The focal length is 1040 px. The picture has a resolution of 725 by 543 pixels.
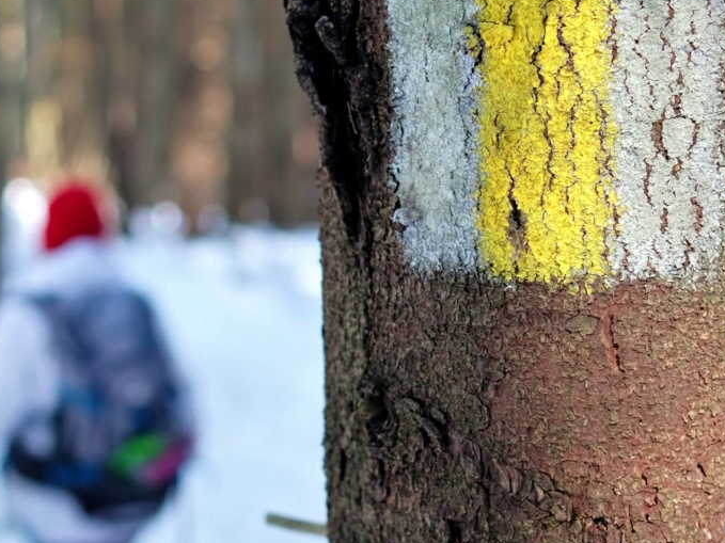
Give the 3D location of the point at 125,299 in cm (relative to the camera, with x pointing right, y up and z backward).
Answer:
(-75, -9, -326)

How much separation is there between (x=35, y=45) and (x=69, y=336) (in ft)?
41.7

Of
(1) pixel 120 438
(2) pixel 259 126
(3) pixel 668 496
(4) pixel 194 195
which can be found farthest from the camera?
(4) pixel 194 195

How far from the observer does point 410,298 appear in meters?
0.99

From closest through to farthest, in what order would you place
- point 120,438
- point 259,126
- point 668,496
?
point 668,496 → point 120,438 → point 259,126

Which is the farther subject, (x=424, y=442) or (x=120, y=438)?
(x=120, y=438)

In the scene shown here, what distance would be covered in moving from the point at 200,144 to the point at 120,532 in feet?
62.6

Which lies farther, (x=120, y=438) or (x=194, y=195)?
(x=194, y=195)

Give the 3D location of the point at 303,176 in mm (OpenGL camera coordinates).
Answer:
(-966, 1560, -17004)

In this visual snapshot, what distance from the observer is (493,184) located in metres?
0.92

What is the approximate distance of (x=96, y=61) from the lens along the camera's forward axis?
57.8ft

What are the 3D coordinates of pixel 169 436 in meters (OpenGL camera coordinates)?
(-0.60, -0.52, -3.24)

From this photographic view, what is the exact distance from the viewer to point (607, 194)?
90cm

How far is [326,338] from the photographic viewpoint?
1.15 metres

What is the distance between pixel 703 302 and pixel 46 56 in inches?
709

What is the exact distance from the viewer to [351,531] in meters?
1.08

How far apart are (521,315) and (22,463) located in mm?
2530

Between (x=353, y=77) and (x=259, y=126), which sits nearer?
(x=353, y=77)

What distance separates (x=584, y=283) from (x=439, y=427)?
0.19 m

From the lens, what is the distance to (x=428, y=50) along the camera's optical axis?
939 mm

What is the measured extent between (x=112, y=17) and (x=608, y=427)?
19361 mm

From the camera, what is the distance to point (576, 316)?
91 cm

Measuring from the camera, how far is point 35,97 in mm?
20127
